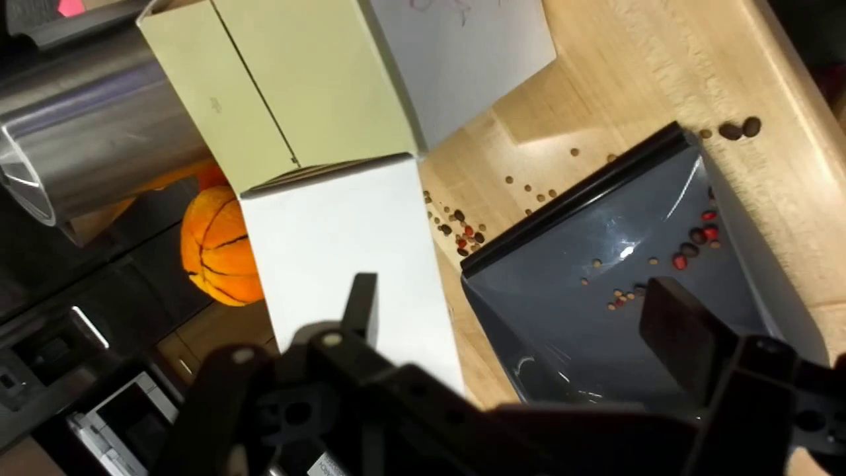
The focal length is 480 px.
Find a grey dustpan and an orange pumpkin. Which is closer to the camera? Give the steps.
Grey dustpan: pixel (562, 317), depth ≈ 41.6 cm
Orange pumpkin: pixel (221, 248), depth ≈ 53.2 cm
Compare the depths: 41.6 < 53.2
Answer: grey dustpan
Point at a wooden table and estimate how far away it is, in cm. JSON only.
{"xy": [635, 73], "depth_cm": 28.6}
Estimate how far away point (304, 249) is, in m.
0.276
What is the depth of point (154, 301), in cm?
216.3
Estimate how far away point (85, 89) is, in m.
0.356
